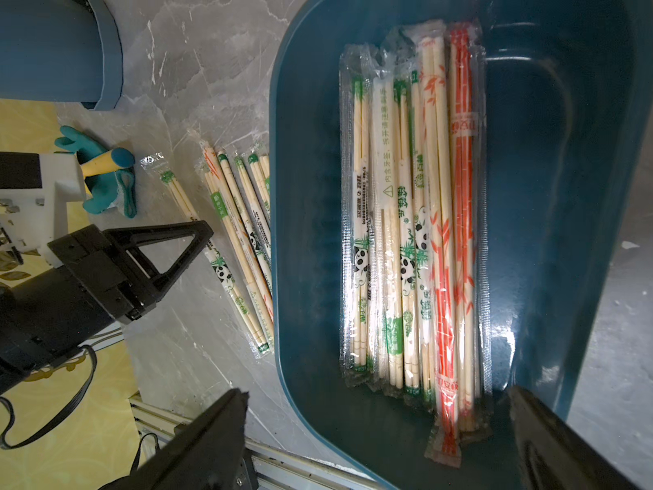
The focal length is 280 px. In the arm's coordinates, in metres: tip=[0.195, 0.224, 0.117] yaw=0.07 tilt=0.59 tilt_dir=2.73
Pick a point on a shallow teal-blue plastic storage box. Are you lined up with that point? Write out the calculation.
Shallow teal-blue plastic storage box: pixel (560, 154)
Spot straight below the gripper: (442, 308)
Error right in the picture ≈ 0.051 m
Error up in the picture ≈ 0.085 m
Picture right, in the arm's axes = (cos(yaw), sin(yaw)) = (cos(0.07), sin(0.07)) = (0.998, 0.070)
Picture up, in the arm's axes = (-sin(yaw), cos(yaw)) = (-0.070, 0.998)
Move = error right × picture right + error up × picture up = 0.051 × (0.998, 0.070) + 0.085 × (-0.070, 0.998) = (0.045, 0.088) m
Goal = tip + move = (0.195, 0.224) + (0.045, 0.088) = (0.240, 0.312) m
Length of the move = √(0.045² + 0.088²) = 0.099 m
Lined up (within 0.02 m)? 0.099 ≥ 0.02, so no
